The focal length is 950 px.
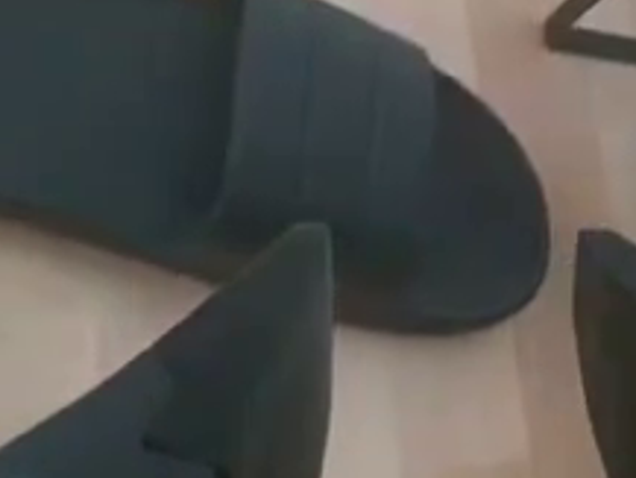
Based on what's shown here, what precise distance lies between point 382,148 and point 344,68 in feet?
0.086

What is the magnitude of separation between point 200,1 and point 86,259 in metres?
0.090

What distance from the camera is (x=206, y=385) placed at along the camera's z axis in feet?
0.237

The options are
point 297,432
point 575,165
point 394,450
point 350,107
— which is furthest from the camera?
point 575,165

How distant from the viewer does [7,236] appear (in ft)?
0.970

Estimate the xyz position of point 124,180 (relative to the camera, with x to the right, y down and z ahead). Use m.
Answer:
(-0.057, -0.018, 0.284)

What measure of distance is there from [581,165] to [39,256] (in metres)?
0.199

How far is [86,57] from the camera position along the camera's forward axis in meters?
0.291

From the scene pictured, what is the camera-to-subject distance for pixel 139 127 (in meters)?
0.289

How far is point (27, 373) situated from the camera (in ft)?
0.940

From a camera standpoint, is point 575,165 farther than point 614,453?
Yes

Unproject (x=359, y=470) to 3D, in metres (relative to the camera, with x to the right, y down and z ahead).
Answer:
(0.013, 0.071, 0.305)

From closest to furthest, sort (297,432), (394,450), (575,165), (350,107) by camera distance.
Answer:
1. (297,432)
2. (350,107)
3. (394,450)
4. (575,165)

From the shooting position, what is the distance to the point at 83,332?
294 millimetres

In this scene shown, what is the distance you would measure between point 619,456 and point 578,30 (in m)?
0.312

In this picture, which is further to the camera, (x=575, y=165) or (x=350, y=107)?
(x=575, y=165)

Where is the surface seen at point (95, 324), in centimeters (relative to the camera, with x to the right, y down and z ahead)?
(-6.7, 2.5, 29.6)

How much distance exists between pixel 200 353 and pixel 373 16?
294 millimetres

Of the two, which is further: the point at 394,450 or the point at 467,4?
the point at 467,4

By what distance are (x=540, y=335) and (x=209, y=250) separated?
0.128 meters

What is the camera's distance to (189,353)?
7.7cm

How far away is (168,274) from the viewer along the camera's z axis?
305mm

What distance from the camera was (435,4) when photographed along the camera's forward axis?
36.3 cm
